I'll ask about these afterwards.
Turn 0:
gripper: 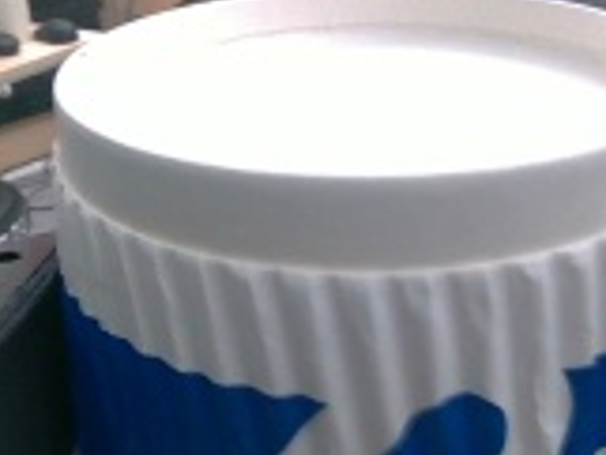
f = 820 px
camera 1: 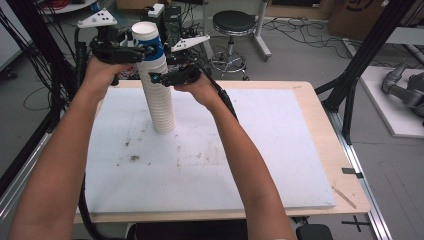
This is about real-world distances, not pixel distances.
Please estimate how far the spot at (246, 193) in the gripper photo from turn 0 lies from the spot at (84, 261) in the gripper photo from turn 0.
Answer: 0.8 inches
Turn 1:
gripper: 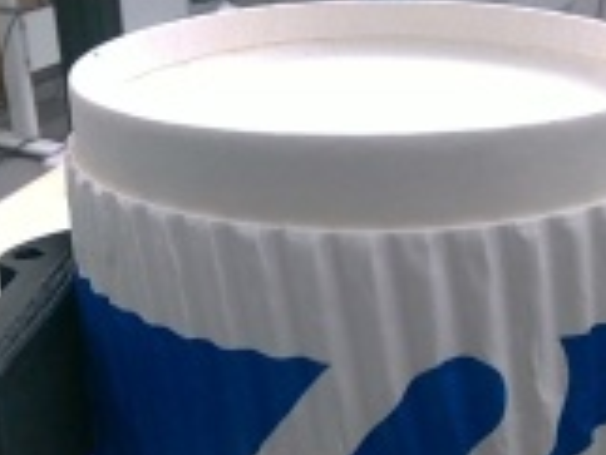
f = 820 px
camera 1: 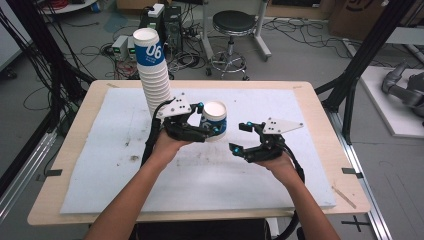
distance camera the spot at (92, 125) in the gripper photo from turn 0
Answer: 2.7 inches
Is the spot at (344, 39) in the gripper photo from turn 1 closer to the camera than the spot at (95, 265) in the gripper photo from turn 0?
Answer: no
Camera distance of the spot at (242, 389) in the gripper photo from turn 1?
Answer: 2.7 inches
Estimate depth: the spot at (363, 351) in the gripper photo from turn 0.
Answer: 2.4 inches
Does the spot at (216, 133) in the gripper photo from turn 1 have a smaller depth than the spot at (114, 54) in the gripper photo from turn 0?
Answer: yes
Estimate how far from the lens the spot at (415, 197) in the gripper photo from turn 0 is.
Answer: 2.3 inches
